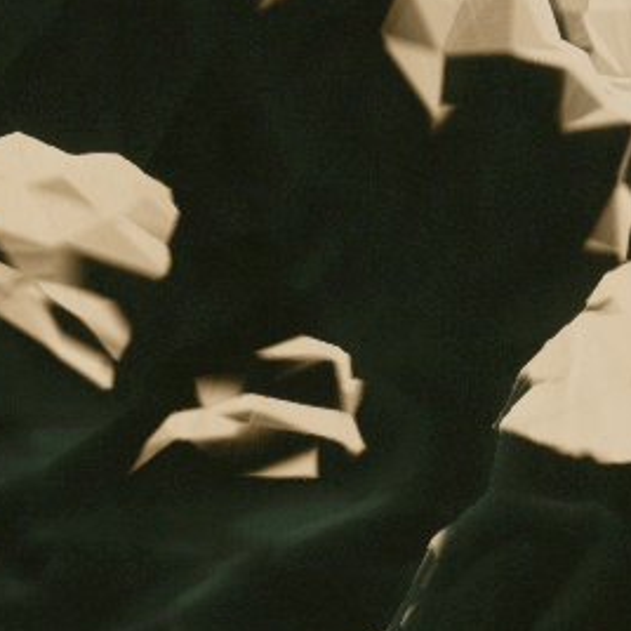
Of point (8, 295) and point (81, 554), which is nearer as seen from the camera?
point (8, 295)

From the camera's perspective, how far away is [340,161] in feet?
39.4

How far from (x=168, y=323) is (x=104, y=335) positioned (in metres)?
1.00

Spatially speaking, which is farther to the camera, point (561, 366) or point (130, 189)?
point (130, 189)

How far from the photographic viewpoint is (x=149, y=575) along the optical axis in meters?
12.4

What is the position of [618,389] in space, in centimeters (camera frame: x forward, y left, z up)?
(853, -361, -89)

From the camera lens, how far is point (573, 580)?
769cm

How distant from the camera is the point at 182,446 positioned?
10.8 meters

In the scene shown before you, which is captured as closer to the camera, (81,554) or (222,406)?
(222,406)

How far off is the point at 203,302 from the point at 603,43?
12.5 metres

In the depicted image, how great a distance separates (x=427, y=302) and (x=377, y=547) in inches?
172

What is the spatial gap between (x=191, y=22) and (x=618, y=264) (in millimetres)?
7807

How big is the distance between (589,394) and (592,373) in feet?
2.16

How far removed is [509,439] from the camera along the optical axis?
359 inches

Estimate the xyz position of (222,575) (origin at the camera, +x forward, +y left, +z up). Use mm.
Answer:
(13383, 1528, -4519)

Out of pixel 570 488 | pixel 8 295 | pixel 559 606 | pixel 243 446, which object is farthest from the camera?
pixel 243 446

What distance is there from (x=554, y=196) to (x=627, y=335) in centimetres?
293

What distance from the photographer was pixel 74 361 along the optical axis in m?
10.5

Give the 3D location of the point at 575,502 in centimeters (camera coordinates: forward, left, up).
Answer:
(846, -306, -220)

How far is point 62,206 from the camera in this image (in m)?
10.2

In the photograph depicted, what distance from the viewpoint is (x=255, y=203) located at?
1219 centimetres

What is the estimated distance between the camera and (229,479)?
427 inches

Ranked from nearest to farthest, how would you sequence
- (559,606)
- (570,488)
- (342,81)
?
1. (559,606)
2. (570,488)
3. (342,81)
